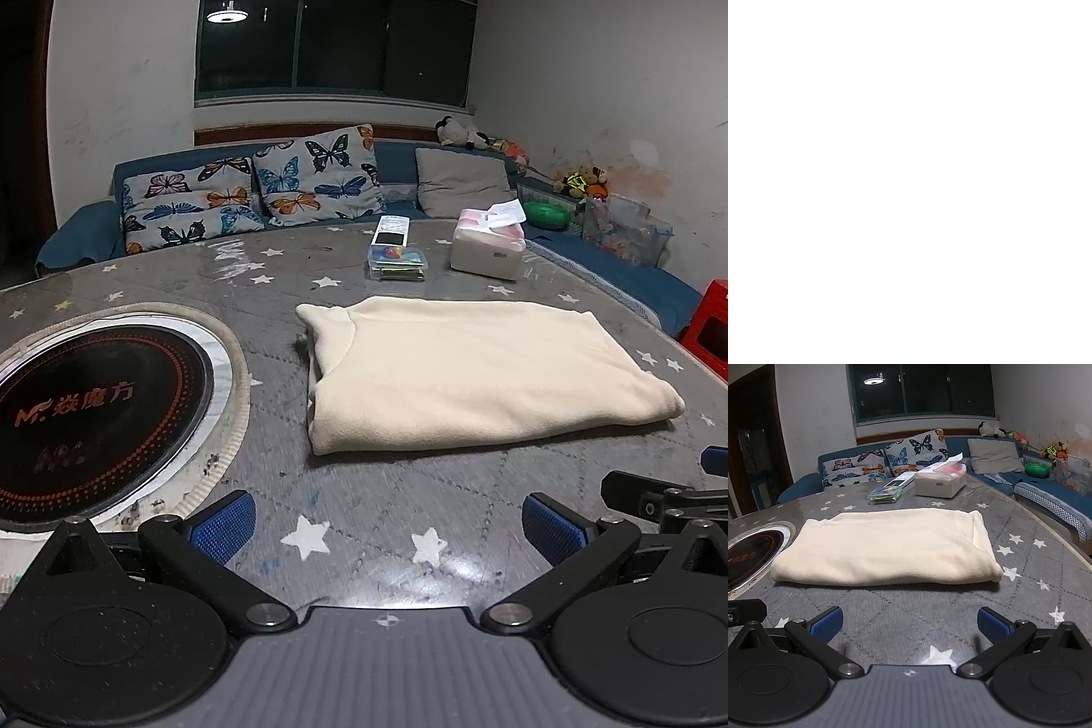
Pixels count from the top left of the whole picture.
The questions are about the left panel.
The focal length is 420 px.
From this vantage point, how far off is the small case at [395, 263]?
443 mm
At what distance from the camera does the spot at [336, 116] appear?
2297 mm
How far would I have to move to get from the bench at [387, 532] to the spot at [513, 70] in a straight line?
3152 mm
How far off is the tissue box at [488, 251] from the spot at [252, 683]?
481 mm
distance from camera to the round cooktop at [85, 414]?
256 mm
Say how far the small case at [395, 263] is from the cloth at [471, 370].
213 mm
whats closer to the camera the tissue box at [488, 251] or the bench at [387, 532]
the bench
